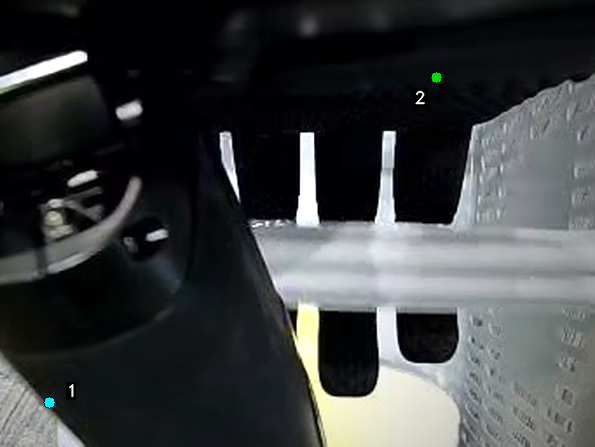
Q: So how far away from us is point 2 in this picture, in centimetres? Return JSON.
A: {"value_cm": 6.7}
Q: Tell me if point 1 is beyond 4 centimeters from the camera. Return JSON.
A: {"value": true}
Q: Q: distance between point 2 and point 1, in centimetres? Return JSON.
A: {"value_cm": 6.4}
